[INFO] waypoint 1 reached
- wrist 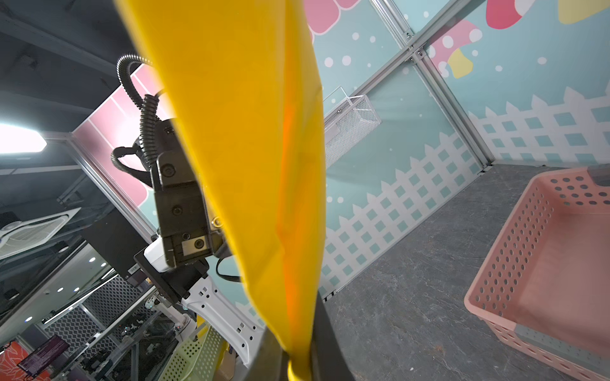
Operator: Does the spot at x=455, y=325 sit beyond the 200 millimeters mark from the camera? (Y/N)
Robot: Y.
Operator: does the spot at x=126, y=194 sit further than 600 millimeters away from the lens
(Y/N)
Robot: Y.
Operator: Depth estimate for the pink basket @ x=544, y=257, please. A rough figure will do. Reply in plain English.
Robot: That's 363 millimeters.
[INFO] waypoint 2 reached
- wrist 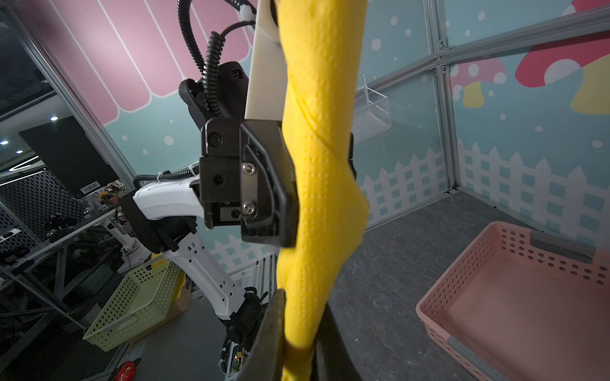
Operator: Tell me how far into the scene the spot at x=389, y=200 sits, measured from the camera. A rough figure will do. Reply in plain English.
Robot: 817 millimeters from the camera.
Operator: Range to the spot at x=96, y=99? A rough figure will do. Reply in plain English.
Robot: Roughly 608 millimeters.
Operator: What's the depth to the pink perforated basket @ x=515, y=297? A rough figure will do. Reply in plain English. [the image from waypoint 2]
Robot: Somewhere near 423 millimeters.
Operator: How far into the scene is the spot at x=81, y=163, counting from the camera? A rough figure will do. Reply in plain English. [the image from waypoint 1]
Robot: That's 702 millimeters.
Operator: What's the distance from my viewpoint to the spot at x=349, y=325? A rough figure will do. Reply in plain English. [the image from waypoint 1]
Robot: Somewhere near 541 millimeters.
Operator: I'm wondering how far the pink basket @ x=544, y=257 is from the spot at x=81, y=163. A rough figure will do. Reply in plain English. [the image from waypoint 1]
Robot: It comes to 1202 millimeters.
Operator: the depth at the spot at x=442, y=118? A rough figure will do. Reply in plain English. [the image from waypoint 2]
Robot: I'd estimate 716 millimeters.
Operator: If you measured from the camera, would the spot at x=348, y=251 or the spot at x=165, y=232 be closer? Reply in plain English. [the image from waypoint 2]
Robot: The spot at x=348, y=251 sits closer.
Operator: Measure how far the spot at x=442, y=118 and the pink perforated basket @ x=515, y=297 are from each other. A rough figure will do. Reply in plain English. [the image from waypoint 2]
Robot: Somewhere around 510 millimeters.
